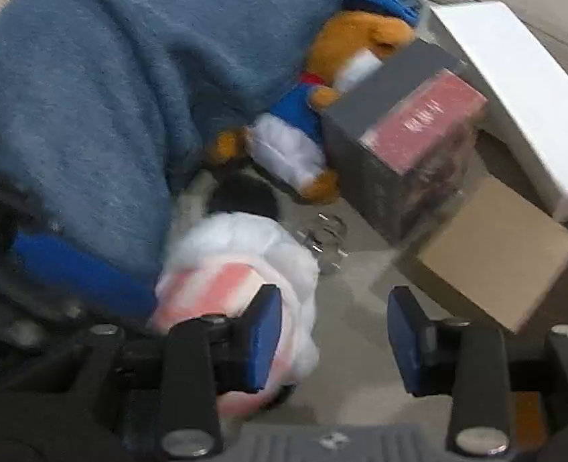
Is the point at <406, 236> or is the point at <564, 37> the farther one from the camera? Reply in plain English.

Of the pair the point at <406, 236> and the point at <564, 37>, the one farther out is the point at <564, 37>.

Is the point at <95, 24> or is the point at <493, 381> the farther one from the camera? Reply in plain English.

Measured from the camera, the farther of the point at <95, 24> and the point at <493, 381> is the point at <95, 24>.

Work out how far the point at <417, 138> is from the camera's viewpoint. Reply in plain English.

In this image, the depth of the point at <417, 138> is roughly 18.8 cm.

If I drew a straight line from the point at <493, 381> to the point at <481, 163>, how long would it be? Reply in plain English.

The point at <481, 163> lies at a distance from the point at <493, 381> of about 19.6 cm.

